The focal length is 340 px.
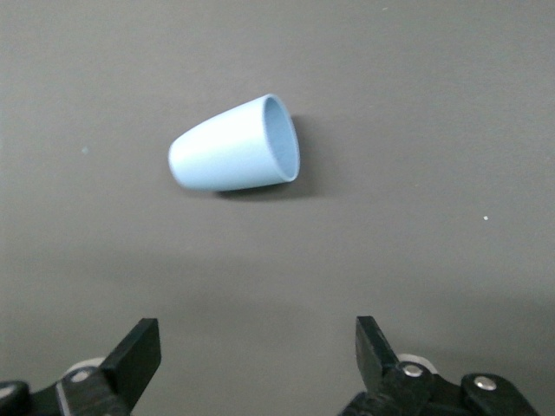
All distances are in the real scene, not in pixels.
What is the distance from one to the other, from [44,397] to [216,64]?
32.7 cm

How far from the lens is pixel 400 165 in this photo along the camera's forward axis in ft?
1.015

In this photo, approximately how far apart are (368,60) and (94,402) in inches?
12.65

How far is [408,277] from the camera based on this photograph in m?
0.314

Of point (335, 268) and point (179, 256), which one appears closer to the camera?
point (335, 268)

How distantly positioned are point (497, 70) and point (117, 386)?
1.129 feet

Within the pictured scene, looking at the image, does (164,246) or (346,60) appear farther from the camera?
(164,246)

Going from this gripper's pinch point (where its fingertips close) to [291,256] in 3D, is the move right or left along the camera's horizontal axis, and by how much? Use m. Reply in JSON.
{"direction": "right", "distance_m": 0.022}

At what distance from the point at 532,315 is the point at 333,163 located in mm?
219

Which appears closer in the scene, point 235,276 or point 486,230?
point 486,230

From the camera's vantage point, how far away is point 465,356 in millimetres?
305

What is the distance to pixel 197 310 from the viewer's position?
0.378m

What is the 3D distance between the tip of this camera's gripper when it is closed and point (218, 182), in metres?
0.167

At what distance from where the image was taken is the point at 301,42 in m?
0.326

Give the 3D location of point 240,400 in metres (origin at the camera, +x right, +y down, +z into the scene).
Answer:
(-0.044, 0.210, 0.371)

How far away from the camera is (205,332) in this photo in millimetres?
377

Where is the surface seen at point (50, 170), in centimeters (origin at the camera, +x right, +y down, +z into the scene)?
(-29.0, -5.2, 42.1)

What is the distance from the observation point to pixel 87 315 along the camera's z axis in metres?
0.422

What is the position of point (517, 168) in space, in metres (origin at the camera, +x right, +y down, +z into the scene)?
(0.202, -0.037, 0.284)

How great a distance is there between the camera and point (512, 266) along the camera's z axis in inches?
11.41

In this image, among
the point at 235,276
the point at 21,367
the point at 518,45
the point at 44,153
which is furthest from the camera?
the point at 21,367

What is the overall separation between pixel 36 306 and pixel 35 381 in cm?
10.6

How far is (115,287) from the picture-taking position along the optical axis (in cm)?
40.7

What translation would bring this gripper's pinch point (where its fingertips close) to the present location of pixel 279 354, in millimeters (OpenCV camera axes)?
(10, 89, 191)

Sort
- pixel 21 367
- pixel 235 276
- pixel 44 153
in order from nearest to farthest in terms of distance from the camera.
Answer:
pixel 235 276 < pixel 44 153 < pixel 21 367

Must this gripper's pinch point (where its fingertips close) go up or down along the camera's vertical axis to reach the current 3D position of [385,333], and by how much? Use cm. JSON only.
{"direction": "down", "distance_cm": 5.5}

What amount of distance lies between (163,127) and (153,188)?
0.227 ft
